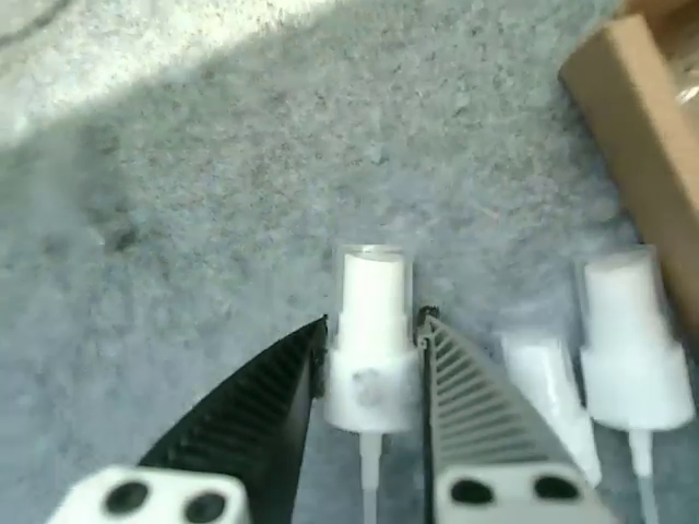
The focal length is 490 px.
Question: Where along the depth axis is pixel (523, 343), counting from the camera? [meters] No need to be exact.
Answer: Approximately 0.12 meters.

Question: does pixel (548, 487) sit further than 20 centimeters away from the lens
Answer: No.

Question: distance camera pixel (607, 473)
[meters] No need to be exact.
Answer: Approximately 0.14 meters.

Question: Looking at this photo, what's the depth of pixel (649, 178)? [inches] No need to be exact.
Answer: Approximately 4 inches.

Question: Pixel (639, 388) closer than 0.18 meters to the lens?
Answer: Yes.

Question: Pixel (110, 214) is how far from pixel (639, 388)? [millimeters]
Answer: Approximately 145 millimeters.

